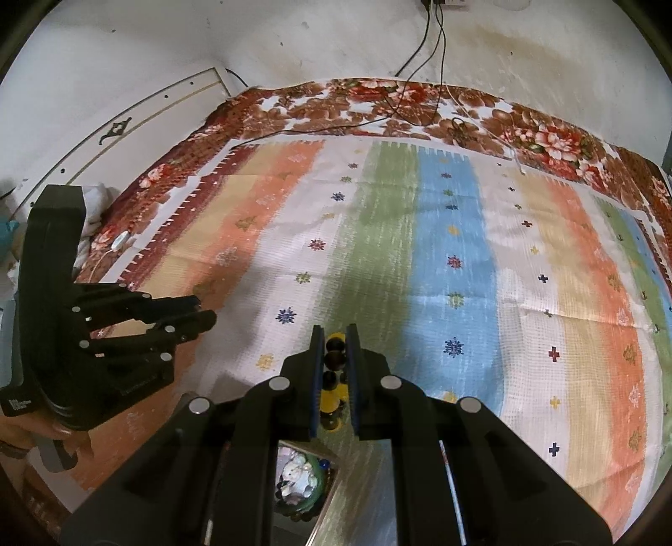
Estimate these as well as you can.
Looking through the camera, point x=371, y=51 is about 69 centimetres away.
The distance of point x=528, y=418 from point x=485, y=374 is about 8 centimetres.
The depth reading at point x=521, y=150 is 53 centimetres.
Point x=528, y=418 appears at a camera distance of 18 centimetres.
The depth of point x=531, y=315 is 25 centimetres.
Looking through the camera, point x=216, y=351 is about 26 centimetres away.
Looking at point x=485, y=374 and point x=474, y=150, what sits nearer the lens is point x=485, y=374.
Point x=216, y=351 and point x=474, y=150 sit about 67 centimetres from each other.
